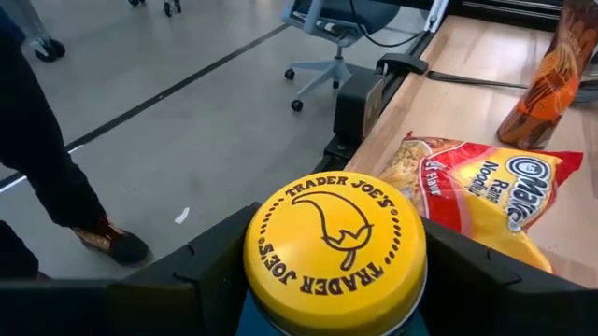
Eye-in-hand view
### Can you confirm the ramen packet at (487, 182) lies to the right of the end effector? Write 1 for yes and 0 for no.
1

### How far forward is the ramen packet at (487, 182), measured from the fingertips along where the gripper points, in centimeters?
7.4cm

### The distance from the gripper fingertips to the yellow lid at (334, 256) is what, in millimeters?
40mm

